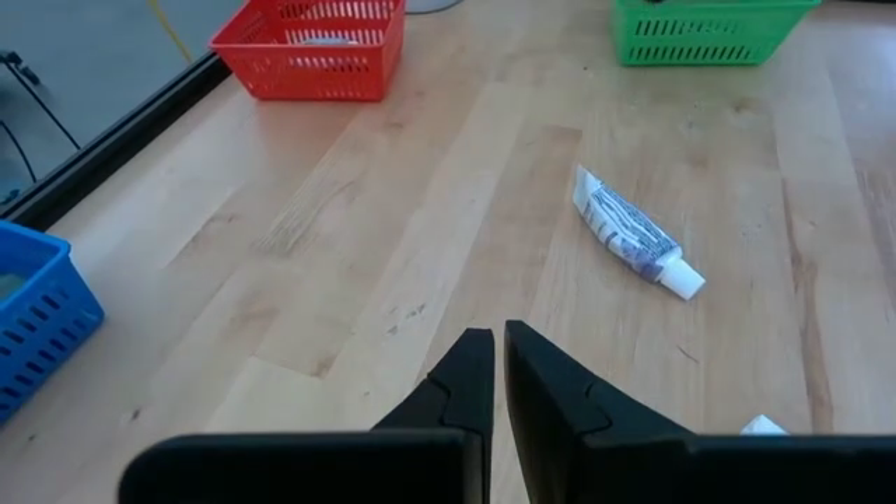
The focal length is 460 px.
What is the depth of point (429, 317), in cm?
25.9
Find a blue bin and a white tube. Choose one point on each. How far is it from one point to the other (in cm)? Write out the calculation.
Blue bin: at (51, 312), depth: about 24.0 cm
White tube: at (633, 237), depth: about 26.1 cm
Difference in the image plane: about 32.2 cm
Depth difference = 26.1 - 24.0 = 2.1 cm
Total distance = sqrt(difference in the image plane^2 + depth difference^2) = sqrt(32.2^2 + 2.1^2) = 32.3 cm
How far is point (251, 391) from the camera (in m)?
0.24
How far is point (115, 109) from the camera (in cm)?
201.0
